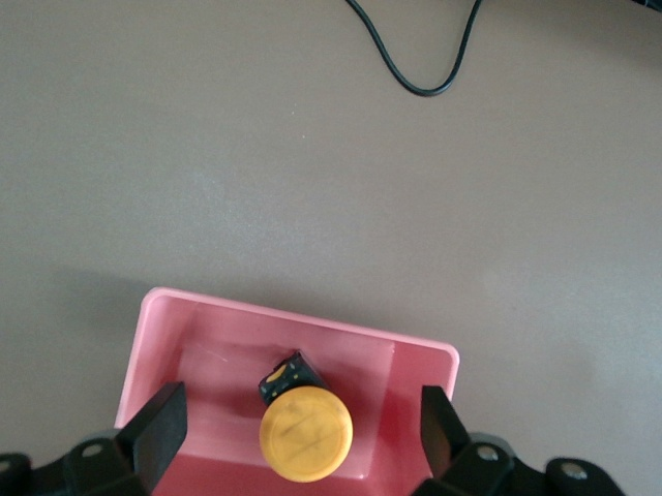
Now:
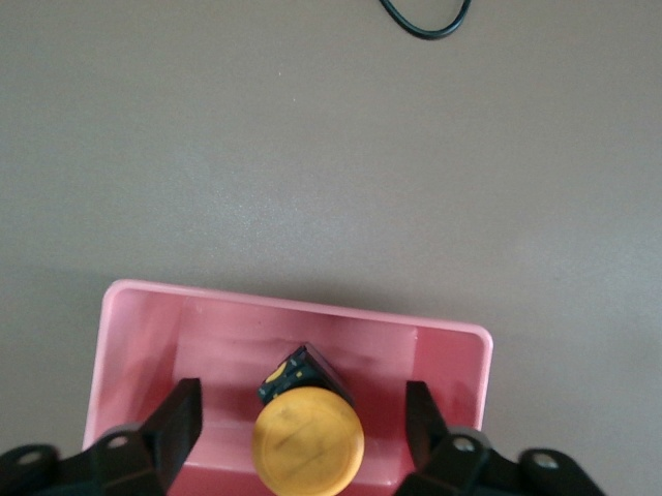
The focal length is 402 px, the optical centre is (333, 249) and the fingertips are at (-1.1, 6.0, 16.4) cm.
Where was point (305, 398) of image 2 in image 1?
[308, 395]
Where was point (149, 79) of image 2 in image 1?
[175, 105]
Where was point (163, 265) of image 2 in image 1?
[176, 272]
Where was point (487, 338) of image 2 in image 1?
[455, 355]
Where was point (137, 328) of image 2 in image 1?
[161, 329]
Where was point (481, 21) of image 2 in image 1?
[466, 85]
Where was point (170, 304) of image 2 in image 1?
[184, 308]
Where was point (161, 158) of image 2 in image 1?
[182, 177]
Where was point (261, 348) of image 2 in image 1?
[258, 352]
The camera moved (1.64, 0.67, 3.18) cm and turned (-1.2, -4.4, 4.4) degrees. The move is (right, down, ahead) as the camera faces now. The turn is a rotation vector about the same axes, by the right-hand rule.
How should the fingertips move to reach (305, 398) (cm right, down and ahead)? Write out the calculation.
Same point in image 1: (308, 395)
Lens distortion: small
Corrected for the turn = (308, 395) rotated by (1.2, 4.4, -4.4) degrees = (350, 386)
Shift in x = 350 - 305 = 45 px
Pixels from centre = 350 - 333 = 17 px
Depth = (focal length * move right - pixels from centre * move ahead) / shift = (402 * 1.64 - 17 * 3.18) / 45 = (659.28 - 54.06) / 45 = 605.22 / 45 = 13.4 cm
Right of the camera = (x - centre x) * depth / focal length = (305 - 333) * 13.4 / 402 = -0.9 cm
Down from the camera = (y - centre y) * depth / focal length = (398 - 249) * 13.4 / 402 = 5.0 cm
From the fingertips = (right, down, depth) - fingertips = (-0.9, 5.0, 13.4) - (-1.1, 6.0, 16.4) = (0.2, -1.0, -3.0) cm
If I closed now, would that point be between the fingertips? maybe
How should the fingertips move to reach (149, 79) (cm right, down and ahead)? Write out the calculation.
Same point in image 1: (175, 105)
Lens distortion: small
Corrected for the turn = (175, 105) rotated by (1.2, 4.4, -4.4) degrees = (198, 111)
Shift in x = 198 - 149 = 49 px
Pixels from centre = 198 - 333 = -135 px
Depth = (focal length * move right - pixels from centre * move ahead) / shift = (402 * 1.64 - (-135) * 3.18) / 49 = (659.28 - (-429.3)) / 49 = 1088.58 / 49 = 22.2 cm
Right of the camera: about -10.3 cm
Down from the camera: about -9.6 cm
From the fingertips = (right, down, depth) - fingertips = (-10.3, -9.6, 22.2) - (-1.1, 6.0, 16.4) = (-9.2, -15.6, 5.8) cm
If I closed now, would that point be between the fingertips? no
